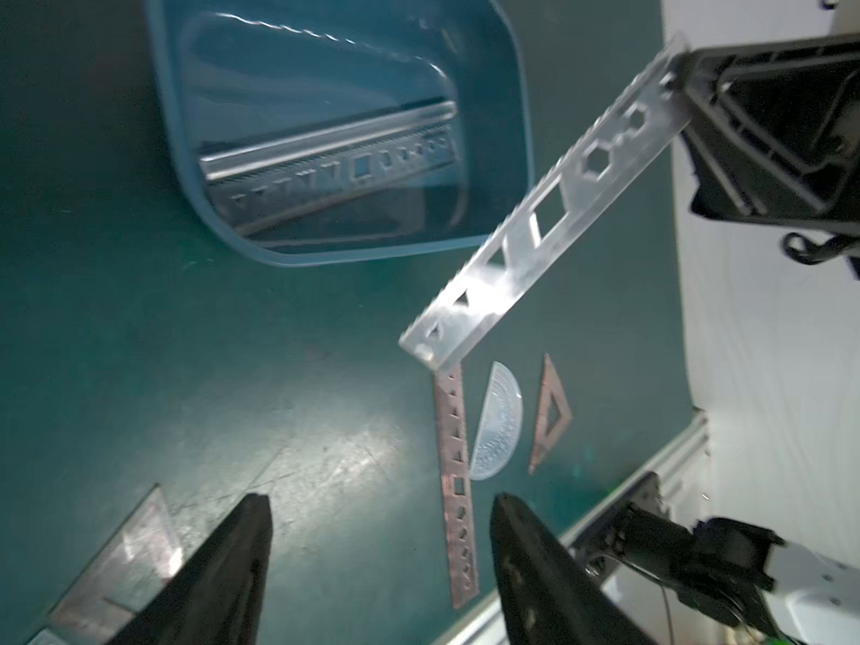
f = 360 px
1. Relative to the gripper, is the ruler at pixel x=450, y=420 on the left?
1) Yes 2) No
2
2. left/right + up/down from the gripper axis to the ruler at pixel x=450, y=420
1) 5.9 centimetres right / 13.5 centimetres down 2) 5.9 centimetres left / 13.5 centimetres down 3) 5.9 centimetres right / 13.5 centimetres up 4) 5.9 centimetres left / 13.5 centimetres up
1
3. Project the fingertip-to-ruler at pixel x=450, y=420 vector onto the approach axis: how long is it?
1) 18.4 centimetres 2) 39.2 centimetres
1
